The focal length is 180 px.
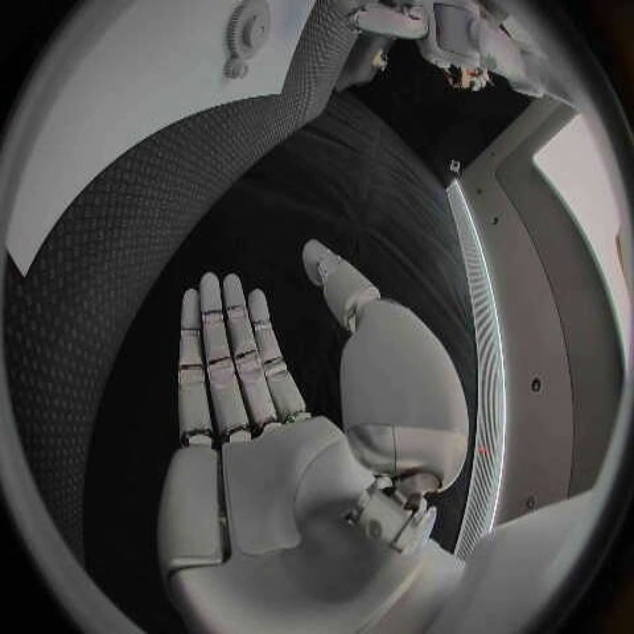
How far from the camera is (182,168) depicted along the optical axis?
14.7 cm

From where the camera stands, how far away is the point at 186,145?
0.133 metres

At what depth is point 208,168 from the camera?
19.1 cm

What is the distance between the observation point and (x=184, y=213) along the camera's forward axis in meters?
0.191

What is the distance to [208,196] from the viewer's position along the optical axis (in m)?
0.226

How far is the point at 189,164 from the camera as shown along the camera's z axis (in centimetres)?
15.3

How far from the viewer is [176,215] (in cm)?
17.8

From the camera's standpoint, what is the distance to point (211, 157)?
0.609 feet

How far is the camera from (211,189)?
227 mm
